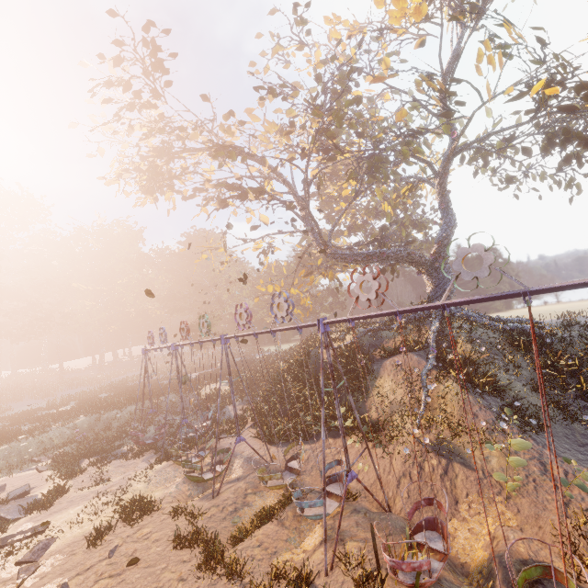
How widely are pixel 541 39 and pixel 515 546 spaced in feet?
63.6

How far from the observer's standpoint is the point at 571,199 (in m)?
24.8

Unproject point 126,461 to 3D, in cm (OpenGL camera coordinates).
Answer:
(-997, -997, -1748)

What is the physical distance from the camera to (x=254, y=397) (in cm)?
2612

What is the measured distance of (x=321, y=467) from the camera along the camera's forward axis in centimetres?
1340

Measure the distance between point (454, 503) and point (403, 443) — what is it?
2477 mm

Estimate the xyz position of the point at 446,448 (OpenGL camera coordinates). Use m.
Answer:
(5.69, -5.76, -10.95)

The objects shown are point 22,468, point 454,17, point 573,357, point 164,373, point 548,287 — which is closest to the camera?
point 548,287

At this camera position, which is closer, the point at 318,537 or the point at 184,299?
the point at 318,537

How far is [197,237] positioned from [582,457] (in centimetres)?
6028

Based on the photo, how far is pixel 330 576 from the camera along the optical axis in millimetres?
7203

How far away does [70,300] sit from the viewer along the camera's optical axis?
200 feet

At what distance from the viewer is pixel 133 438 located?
19172mm

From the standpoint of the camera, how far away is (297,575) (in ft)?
23.4

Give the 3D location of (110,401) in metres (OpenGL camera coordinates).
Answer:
(-17.17, -10.11, -27.55)

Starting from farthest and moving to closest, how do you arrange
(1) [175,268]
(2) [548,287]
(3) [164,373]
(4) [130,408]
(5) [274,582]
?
(1) [175,268], (3) [164,373], (4) [130,408], (5) [274,582], (2) [548,287]

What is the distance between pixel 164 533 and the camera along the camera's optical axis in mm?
9938

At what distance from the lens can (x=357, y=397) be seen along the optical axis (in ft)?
53.3

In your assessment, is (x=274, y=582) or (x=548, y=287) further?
(x=274, y=582)

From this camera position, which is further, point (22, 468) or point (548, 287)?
point (22, 468)

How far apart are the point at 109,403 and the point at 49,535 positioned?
19980 millimetres

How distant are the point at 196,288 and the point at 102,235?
30.7m

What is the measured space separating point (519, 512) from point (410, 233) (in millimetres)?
20176
